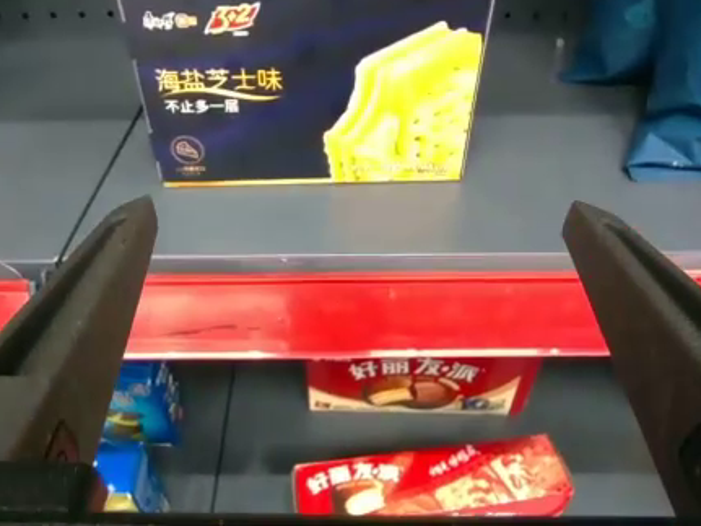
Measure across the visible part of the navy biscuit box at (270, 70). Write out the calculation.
Physical span ≈ 16.9 cm
Opposite edges: (137, 73), (480, 66)
Apparent span = √((480 − 137)² + (73 − 66)²) = 343 px
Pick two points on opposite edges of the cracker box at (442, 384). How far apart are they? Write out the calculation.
Physical span ≈ 25.4 cm
Opposite edges: (307, 383), (530, 386)
Apparent span = √((530 − 307)² + (386 − 383)²) = 223 px
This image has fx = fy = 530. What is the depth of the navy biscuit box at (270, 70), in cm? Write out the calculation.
Distance from the camera = focal length × physical span / apparent span = 530 × 16.9 / 343 = 26.1 cm
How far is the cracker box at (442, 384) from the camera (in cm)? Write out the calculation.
Distance from the camera = focal length × physical span / apparent span = 530 × 25.4 / 223 = 60.4 cm
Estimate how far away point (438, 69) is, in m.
0.26
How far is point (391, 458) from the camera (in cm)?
48.5
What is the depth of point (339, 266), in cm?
24.6
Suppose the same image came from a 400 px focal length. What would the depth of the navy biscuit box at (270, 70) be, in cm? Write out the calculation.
Distance from the camera = focal length × physical span / apparent span = 400 × 16.9 / 343 = 19.7 cm
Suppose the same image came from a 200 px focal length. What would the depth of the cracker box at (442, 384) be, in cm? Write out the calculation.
Distance from the camera = focal length × physical span / apparent span = 200 × 25.4 / 223 = 22.8 cm
